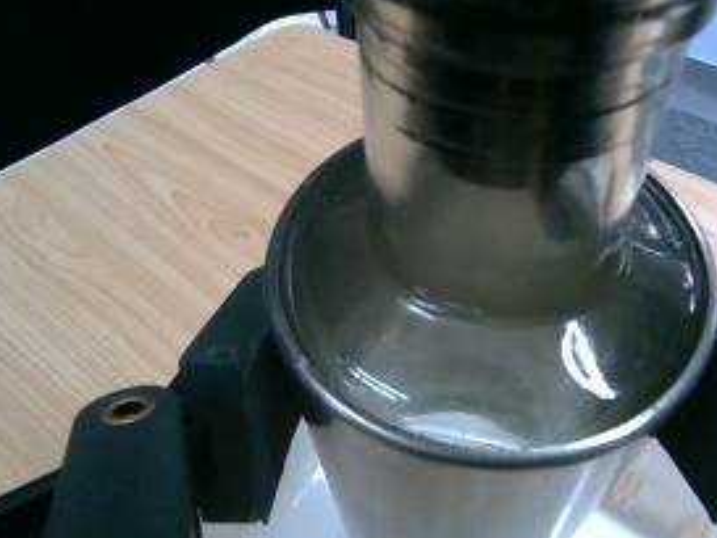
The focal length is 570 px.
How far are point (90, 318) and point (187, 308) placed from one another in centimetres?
4.8

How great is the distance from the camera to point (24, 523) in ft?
0.221

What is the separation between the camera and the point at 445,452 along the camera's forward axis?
0.061m

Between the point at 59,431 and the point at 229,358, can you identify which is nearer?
the point at 229,358

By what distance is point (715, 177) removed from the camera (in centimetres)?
120.6

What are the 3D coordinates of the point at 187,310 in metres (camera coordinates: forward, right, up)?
(0.295, -0.084, -0.021)

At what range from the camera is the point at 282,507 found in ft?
0.721

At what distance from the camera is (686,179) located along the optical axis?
1.080ft

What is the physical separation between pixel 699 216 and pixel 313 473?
9.98 inches

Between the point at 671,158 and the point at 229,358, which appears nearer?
the point at 229,358

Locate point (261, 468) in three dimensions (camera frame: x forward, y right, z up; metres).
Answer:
(0.078, -0.013, -0.027)

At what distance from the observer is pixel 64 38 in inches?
37.05

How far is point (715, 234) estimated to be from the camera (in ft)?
0.977

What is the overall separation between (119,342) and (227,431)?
234mm

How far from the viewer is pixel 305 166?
0.363 m

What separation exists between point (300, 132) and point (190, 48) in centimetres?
78.1

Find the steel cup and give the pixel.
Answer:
[492,345]

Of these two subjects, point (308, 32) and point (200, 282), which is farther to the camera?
point (308, 32)
